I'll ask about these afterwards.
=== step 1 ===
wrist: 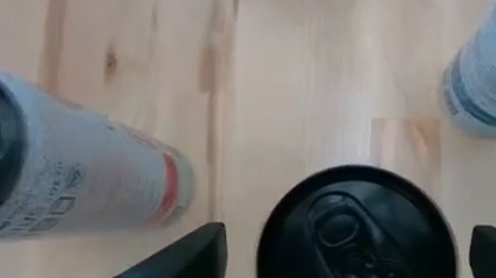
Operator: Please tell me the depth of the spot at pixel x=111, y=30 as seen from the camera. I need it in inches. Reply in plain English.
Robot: Along the camera's viewing axis, the spot at pixel x=111, y=30 is 12.4 inches out.
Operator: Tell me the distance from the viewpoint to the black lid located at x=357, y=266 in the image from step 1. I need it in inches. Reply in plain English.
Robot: The photo places the black lid located at x=357, y=266 in the image from step 1 at a depth of 4.3 inches.
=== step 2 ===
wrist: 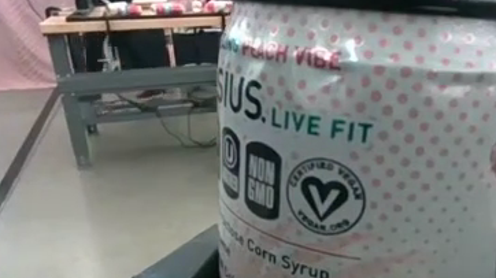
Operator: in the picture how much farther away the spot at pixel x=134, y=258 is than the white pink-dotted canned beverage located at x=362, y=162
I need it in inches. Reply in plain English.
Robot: Relative to the camera, the spot at pixel x=134, y=258 is deeper than the white pink-dotted canned beverage located at x=362, y=162 by 72.3 inches.
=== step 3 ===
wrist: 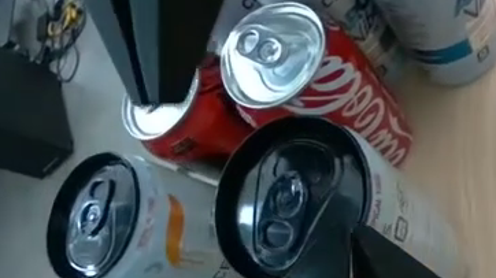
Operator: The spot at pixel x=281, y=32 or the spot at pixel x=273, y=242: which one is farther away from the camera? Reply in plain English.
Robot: Between the spot at pixel x=273, y=242 and the spot at pixel x=281, y=32, the one that lies farther from the camera is the spot at pixel x=281, y=32.
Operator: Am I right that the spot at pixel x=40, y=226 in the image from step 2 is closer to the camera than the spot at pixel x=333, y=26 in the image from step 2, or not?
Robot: No
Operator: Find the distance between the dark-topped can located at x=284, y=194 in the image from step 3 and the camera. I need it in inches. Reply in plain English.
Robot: The dark-topped can located at x=284, y=194 in the image from step 3 appears at a camera distance of 5.1 inches.
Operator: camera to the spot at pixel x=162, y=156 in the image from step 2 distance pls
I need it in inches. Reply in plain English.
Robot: Looking through the camera, the spot at pixel x=162, y=156 in the image from step 2 is about 110.1 inches away.
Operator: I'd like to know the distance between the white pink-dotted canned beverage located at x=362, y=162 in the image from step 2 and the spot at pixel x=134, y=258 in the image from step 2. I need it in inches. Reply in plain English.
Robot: A string stretched from the white pink-dotted canned beverage located at x=362, y=162 in the image from step 2 to the spot at pixel x=134, y=258 in the image from step 2 would measure 77.2 inches.
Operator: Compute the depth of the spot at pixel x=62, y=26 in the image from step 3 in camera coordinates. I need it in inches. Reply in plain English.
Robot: The depth of the spot at pixel x=62, y=26 in the image from step 3 is 108.5 inches.
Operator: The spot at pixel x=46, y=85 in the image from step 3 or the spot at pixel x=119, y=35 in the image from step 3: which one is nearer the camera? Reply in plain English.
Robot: Between the spot at pixel x=46, y=85 in the image from step 3 and the spot at pixel x=119, y=35 in the image from step 3, the one closer to the camera is the spot at pixel x=119, y=35 in the image from step 3.
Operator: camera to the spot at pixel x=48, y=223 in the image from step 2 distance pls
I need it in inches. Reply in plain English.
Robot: The camera's distance to the spot at pixel x=48, y=223 in the image from step 2 comes out to 85.9 inches.
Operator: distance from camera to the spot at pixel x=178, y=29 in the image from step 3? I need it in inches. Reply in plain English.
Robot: The spot at pixel x=178, y=29 in the image from step 3 has a depth from the camera of 4.5 inches.
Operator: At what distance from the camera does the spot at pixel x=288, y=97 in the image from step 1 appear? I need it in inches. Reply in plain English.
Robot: By my estimate, the spot at pixel x=288, y=97 in the image from step 1 is 11.2 inches from the camera.
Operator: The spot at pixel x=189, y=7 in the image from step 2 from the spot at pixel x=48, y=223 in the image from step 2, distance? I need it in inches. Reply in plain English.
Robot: The Euclidean distance from the spot at pixel x=189, y=7 in the image from step 2 to the spot at pixel x=48, y=223 in the image from step 2 measures 52.2 inches.
